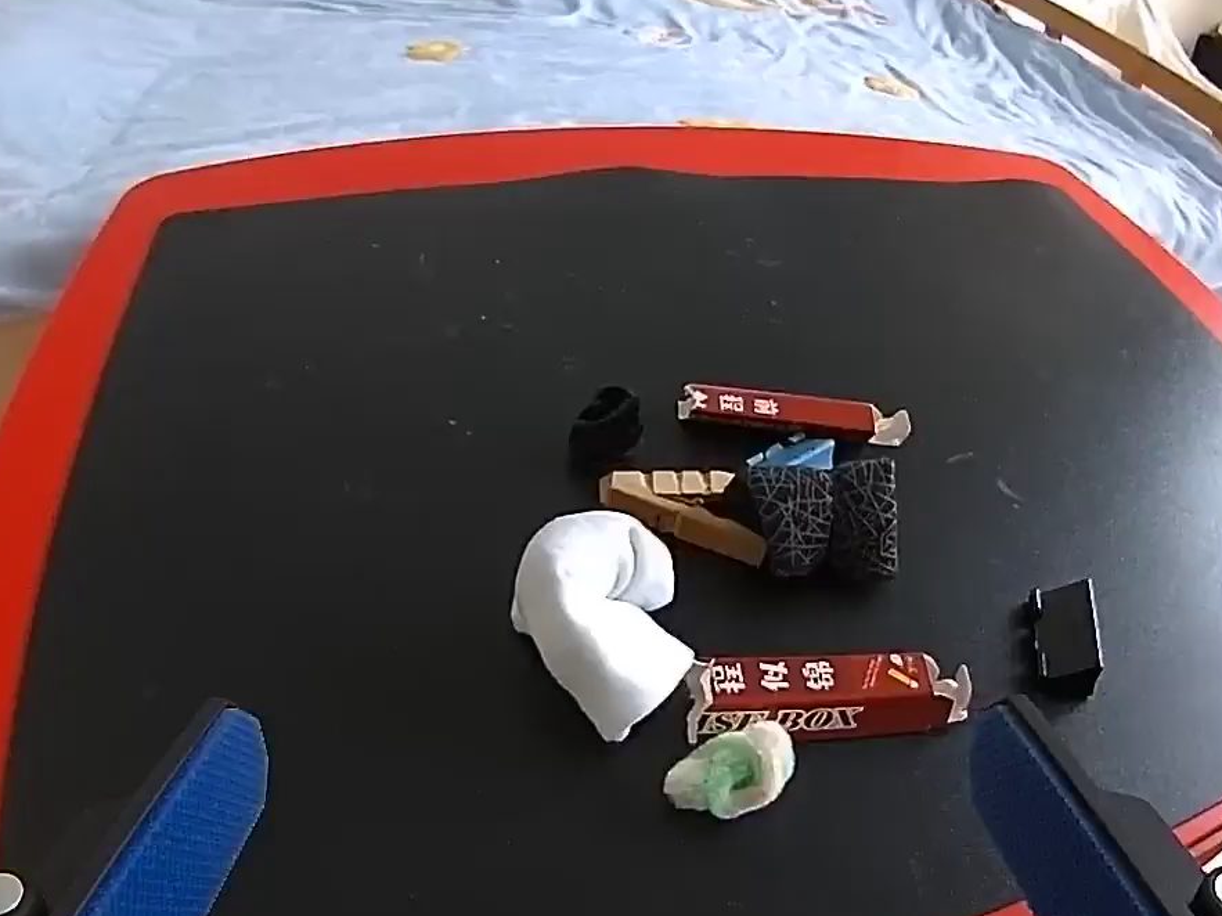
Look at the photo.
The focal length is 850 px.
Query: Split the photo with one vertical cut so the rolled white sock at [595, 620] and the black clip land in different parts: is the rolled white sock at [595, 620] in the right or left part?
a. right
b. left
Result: b
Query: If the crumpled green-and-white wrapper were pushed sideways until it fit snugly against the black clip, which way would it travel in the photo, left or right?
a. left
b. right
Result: b
